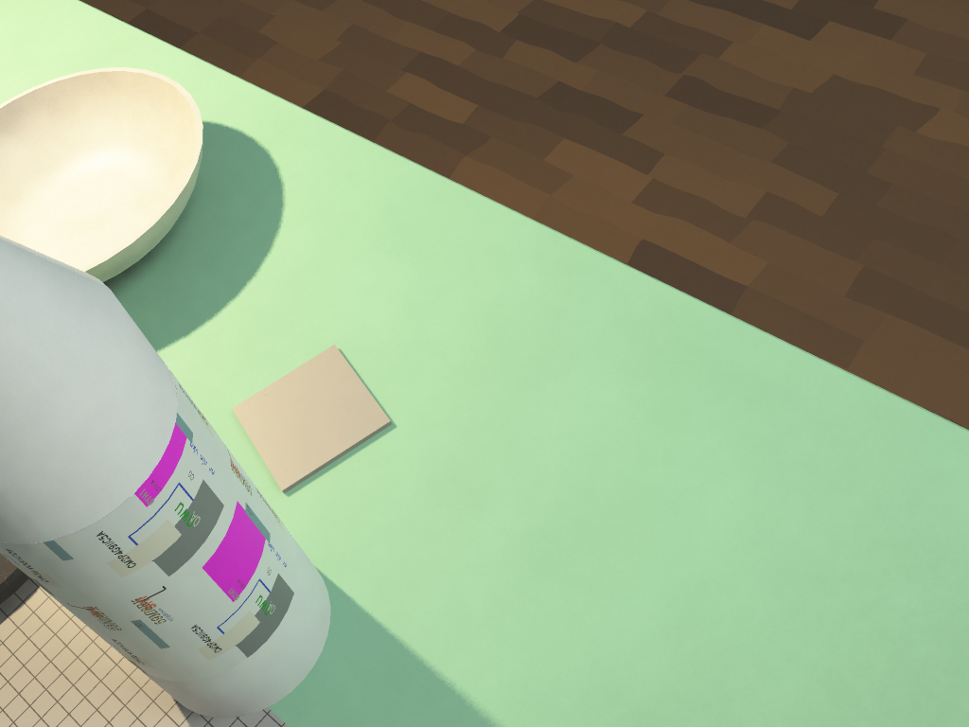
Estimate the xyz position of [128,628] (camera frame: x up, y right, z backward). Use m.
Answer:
(-0.088, -0.119, -0.389)

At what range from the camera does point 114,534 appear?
0.348m

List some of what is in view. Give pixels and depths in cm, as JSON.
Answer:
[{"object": "bowl", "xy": [97, 166], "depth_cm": 67.3}]

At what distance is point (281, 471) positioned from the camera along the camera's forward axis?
0.520 meters

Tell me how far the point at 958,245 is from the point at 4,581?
115.1 centimetres

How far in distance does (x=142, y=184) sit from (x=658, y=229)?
90.1cm

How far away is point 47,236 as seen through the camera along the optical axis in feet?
2.124

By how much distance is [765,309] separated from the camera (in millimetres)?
1349

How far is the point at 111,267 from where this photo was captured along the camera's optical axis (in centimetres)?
57.6

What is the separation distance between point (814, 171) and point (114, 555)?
4.125 ft

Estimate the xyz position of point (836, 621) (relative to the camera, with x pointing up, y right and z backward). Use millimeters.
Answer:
(-95, 130, -429)

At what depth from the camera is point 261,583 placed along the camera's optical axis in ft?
1.361

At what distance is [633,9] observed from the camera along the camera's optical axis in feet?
5.630

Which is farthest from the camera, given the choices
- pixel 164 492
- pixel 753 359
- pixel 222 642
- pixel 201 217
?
pixel 201 217

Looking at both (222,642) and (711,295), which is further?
(711,295)

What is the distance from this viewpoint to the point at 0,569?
1.681 feet

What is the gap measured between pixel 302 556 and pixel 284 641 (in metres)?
0.035

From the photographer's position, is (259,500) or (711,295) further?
(711,295)
